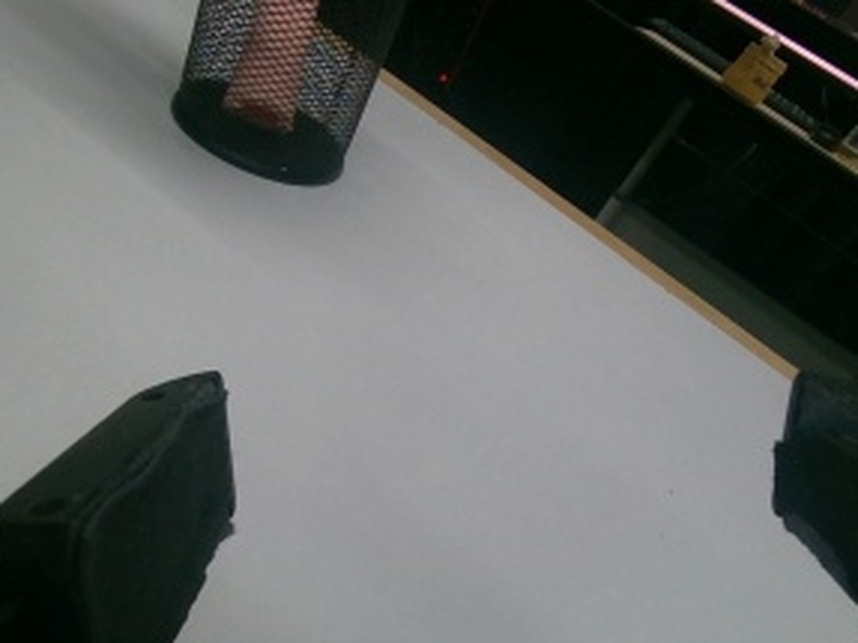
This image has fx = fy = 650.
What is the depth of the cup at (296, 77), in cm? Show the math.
Real span ≈ 7.4 cm
Edge pixels: (194, 48), (366, 98)
Span in the image = sqrt((366 - 194)^2 + (98 - 48)^2) = 179 px
Distance from the camera = focal length * real span / span in the image = 650 * 7.4 / 179 = 26.9 cm
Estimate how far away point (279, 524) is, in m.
0.163
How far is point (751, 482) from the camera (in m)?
0.294
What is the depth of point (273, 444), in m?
0.182
